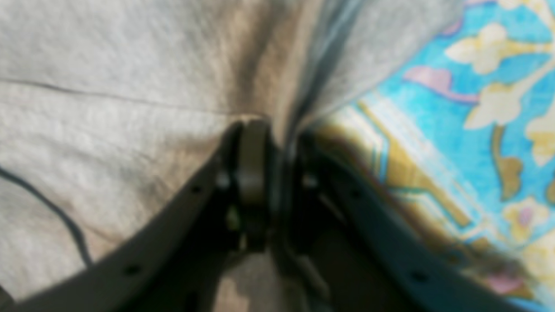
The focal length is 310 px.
[request] Assess if the spot at (380, 215) is at a larger distance from the camera than the spot at (410, 206).
[reply] No.
[request] does the spot at (468, 305) sit closer to the lens than the spot at (190, 127) does
[reply] Yes.
[request] Estimate the distance between the camera and the spot at (396, 241). Round it.
[reply] 7 cm.
[request] What's the camera's distance to the spot at (374, 225)? Round it.
[reply] 7 cm.
[request] Work out how far the spot at (460, 212) is from the camera's viewpoint. Round it.
[reply] 10 cm.
[request] How far from the spot at (374, 225) is the spot at (190, 127)? Round it.
[reply] 8 cm.
